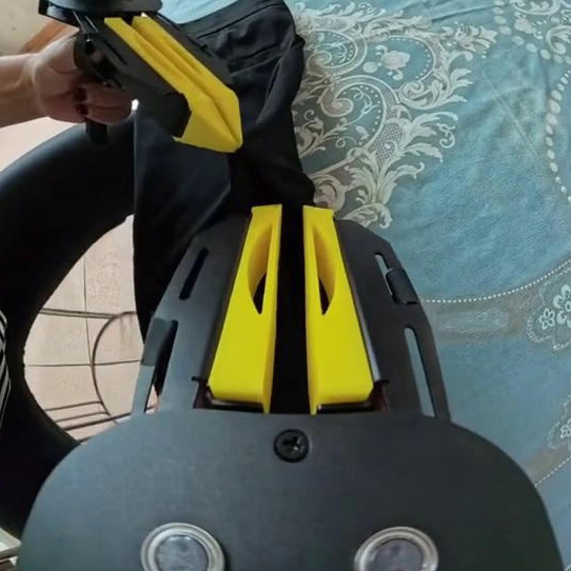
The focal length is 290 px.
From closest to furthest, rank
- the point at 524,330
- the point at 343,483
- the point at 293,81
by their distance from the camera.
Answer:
the point at 343,483, the point at 524,330, the point at 293,81

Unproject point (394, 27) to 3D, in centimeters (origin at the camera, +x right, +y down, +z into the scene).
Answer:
(14.2, -32.1, 26.6)

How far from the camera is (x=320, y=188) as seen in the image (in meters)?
0.27

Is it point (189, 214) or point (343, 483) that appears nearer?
point (343, 483)

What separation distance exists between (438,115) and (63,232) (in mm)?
485

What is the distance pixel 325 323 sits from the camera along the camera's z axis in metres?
0.08

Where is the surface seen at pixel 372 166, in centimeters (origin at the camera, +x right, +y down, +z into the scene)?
(8.5, -11.2, 26.2)

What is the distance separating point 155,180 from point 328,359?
0.953ft

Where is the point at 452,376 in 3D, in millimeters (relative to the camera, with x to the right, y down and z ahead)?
(138, 82, 224)

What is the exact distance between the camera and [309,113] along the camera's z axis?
28.4 centimetres

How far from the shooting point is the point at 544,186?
0.21m

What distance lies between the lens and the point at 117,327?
0.99 meters

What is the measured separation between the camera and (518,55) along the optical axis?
218mm

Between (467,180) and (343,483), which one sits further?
(467,180)

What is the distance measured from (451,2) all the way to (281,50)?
272 millimetres

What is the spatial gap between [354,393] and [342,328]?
0.02 metres

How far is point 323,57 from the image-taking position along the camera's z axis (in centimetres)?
28.6

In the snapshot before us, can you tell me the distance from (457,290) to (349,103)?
0.725 feet

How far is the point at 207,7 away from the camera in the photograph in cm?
34.7

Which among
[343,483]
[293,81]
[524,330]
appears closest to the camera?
[343,483]

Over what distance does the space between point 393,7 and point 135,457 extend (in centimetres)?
49.2

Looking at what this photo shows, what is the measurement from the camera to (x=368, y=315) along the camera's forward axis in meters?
0.08
